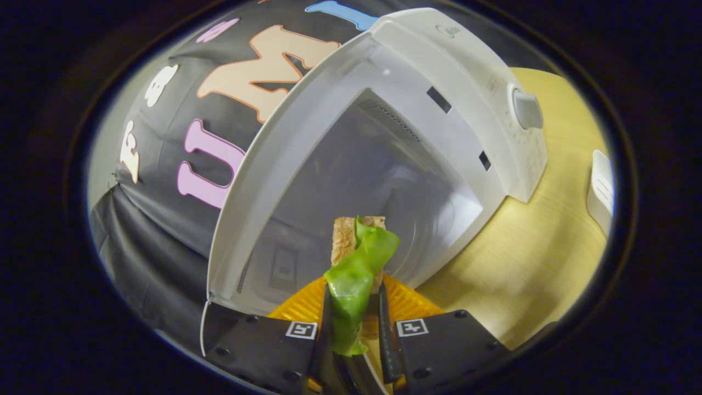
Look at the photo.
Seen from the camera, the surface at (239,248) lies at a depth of 0.11 m.
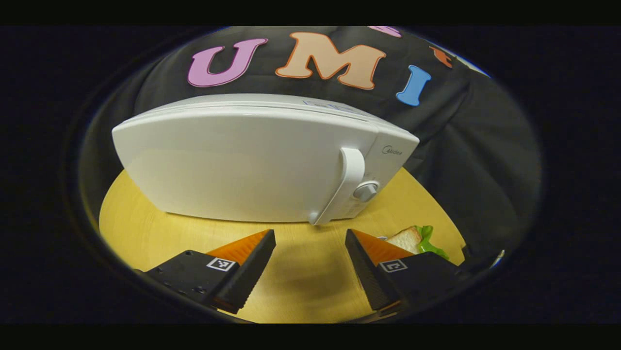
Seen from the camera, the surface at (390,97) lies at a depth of 0.46 m.
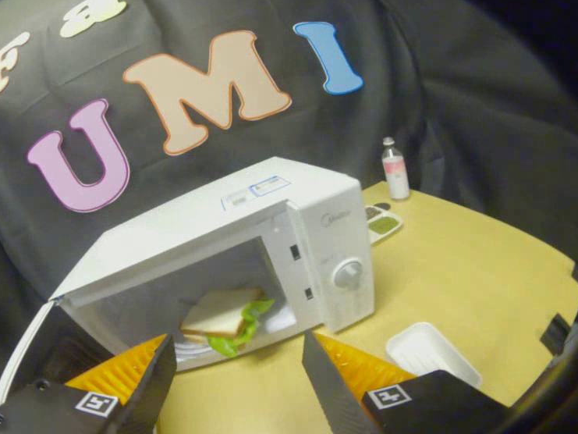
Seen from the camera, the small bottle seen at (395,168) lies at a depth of 0.62 m.
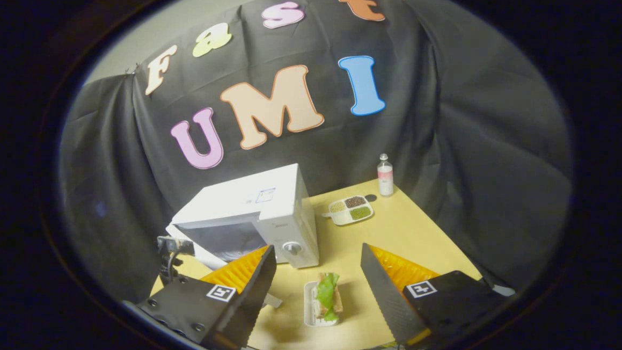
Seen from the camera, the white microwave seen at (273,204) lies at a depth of 0.38 m.
